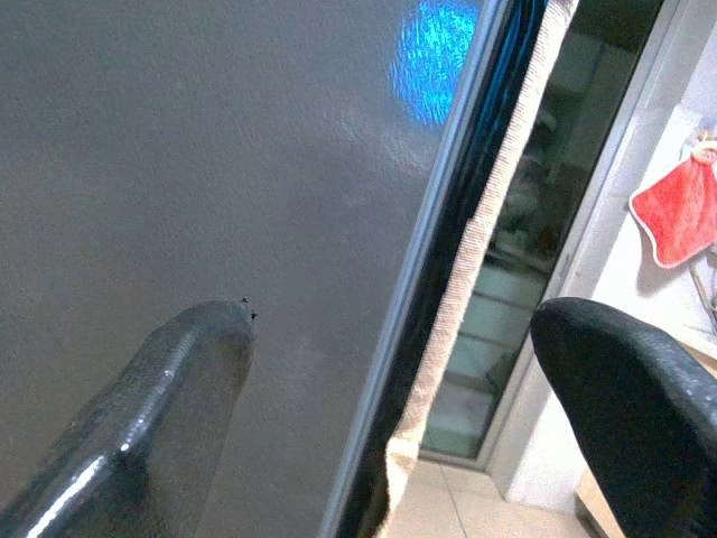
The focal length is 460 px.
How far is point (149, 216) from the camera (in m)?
0.238
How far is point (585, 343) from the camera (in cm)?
8.3
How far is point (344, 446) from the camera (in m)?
0.283
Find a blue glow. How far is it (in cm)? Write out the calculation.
Location: (431, 56)
Opposite edges: (397, 47), (462, 68)
Apparent span = √((462 - 397)² + (68 - 47)²) = 68 px
Real span ≈ 3.5 cm
Depth = focal length × real span / apparent span = 460 × 3.5 / 68 = 23.7 cm
